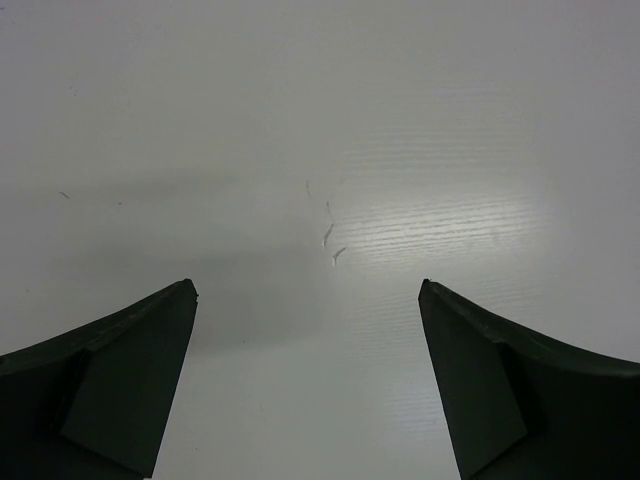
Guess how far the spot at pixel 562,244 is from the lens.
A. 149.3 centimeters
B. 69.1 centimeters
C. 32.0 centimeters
C
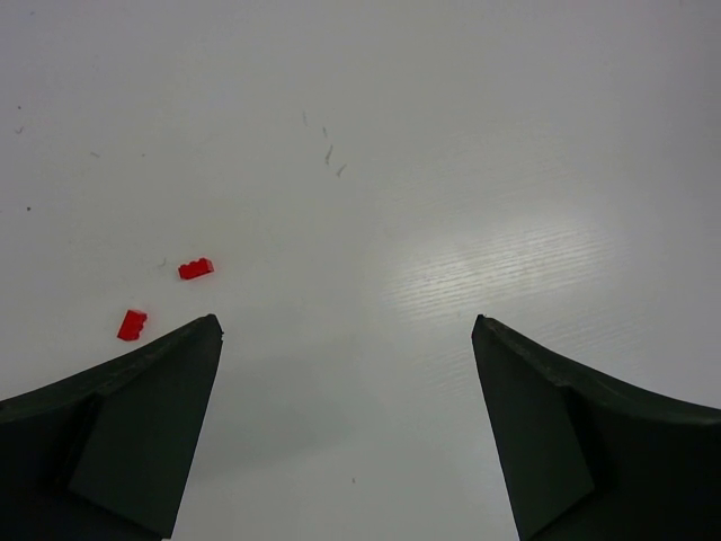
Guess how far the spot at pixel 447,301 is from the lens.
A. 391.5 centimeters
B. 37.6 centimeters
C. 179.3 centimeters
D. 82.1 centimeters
B
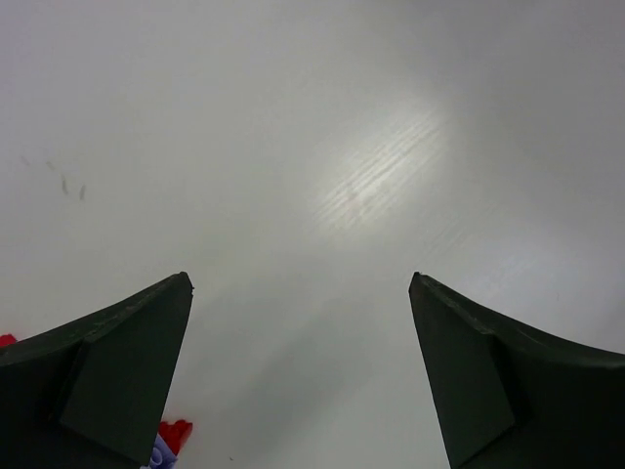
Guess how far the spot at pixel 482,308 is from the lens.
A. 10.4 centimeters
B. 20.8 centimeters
A
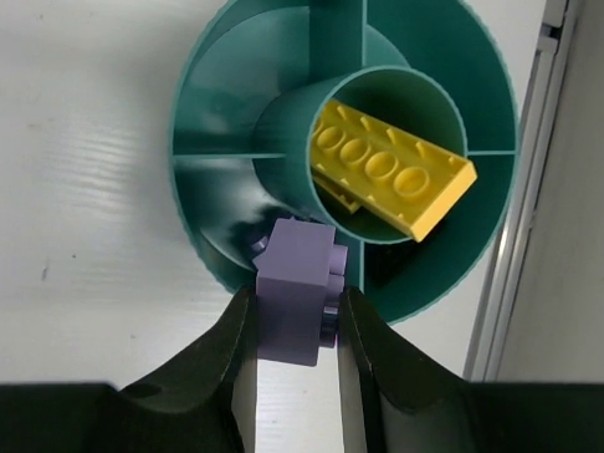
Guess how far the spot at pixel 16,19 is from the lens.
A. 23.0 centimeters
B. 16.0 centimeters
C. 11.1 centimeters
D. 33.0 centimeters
A
